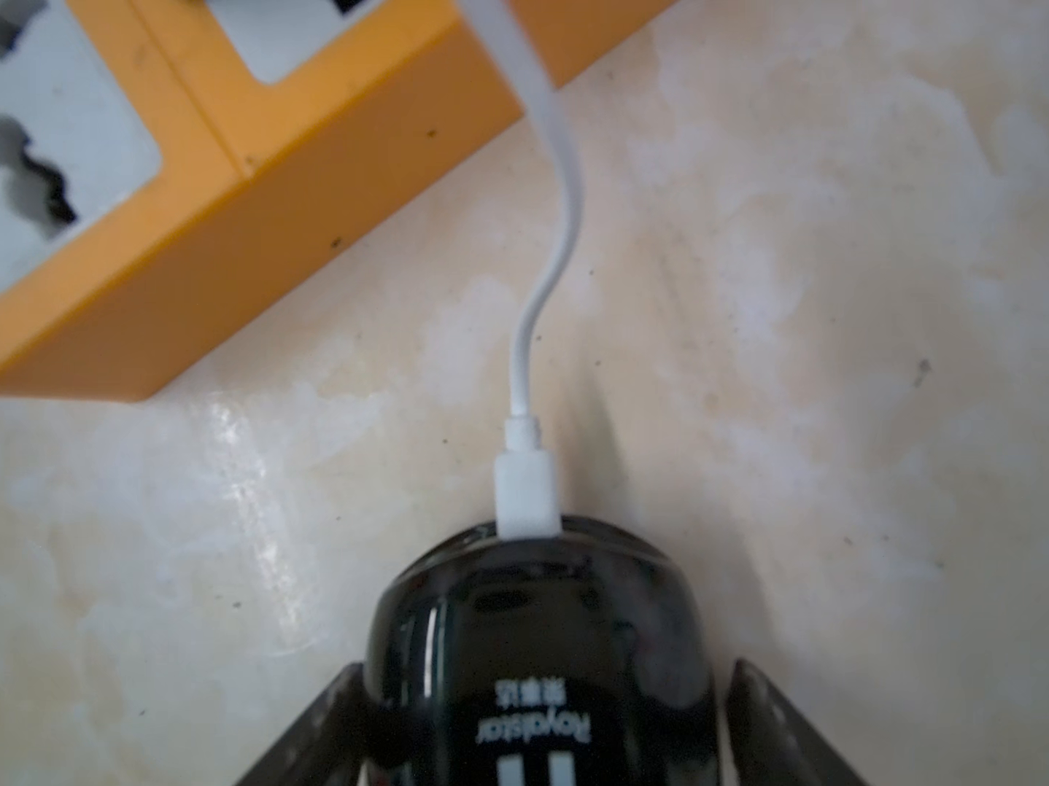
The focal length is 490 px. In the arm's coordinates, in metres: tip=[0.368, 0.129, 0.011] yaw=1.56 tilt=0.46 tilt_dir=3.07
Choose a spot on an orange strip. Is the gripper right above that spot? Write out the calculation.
Orange strip: pixel (98, 234)
Spot straight below the gripper: (551, 698)
Offset right in the image ≈ -0.064 m
Offset up in the image ≈ 0.074 m
Image right, in the arm's axes = (cos(yaw), sin(yaw)) = (cos(1.56), sin(1.56)) = (0.011, 1.000)
Image up, in the arm's axes = (-sin(yaw), cos(yaw)) = (-1.000, 0.011)
Move = offset right · image right + offset up · image up = -0.064 · (0.011, 1.000) + 0.074 · (-1.000, 0.011) = (-0.075, -0.063) m
Target = tip + move = (0.368, 0.129) + (-0.075, -0.063) = (0.293, 0.066) m
Distance to move = √((-0.075)² + (-0.063)²) = 0.098 m
Lined up (within 0.02 m)? 0.098 ≥ 0.02, so no
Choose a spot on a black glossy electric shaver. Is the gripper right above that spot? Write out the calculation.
Black glossy electric shaver: pixel (540, 682)
Spot straight below the gripper: (551, 698)
Offset right in the image ≈ -0.002 m
Offset up in the image ≈ 0.015 m
Image right, in the arm's axes = (cos(yaw), sin(yaw)) = (cos(1.56), sin(1.56)) = (0.011, 1.000)
Image up, in the arm's axes = (-sin(yaw), cos(yaw)) = (-1.000, 0.011)
Move = offset right · image right + offset up · image up = -0.002 · (0.011, 1.000) + 0.015 · (-1.000, 0.011) = (-0.015, -0.002) m
Target = tip + move = (0.368, 0.129) + (-0.015, -0.002) = (0.353, 0.127) m
Distance to move = √((-0.015)² + (-0.002)²) = 0.015 m
Lined up (within 0.02 m)? 0.015 < 0.02, so yes
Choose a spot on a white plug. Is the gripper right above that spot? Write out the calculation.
White plug: pixel (527, 491)
Spot straight below the gripper: (551, 698)
Offset right in the image ≈ -0.004 m
Offset up in the image ≈ 0.039 m
Image right, in the arm's axes = (cos(yaw), sin(yaw)) = (cos(1.56), sin(1.56)) = (0.011, 1.000)
Image up, in the arm's axes = (-sin(yaw), cos(yaw)) = (-1.000, 0.011)
Move = offset right · image right + offset up · image up = -0.004 · (0.011, 1.000) + 0.039 · (-1.000, 0.011) = (-0.039, -0.004) m
Target = tip + move = (0.368, 0.129) + (-0.039, -0.004) = (0.329, 0.125) m
Distance to move = √((-0.039)² + (-0.004)²) = 0.039 m
Lined up (within 0.02 m)? 0.039 ≥ 0.02, so no
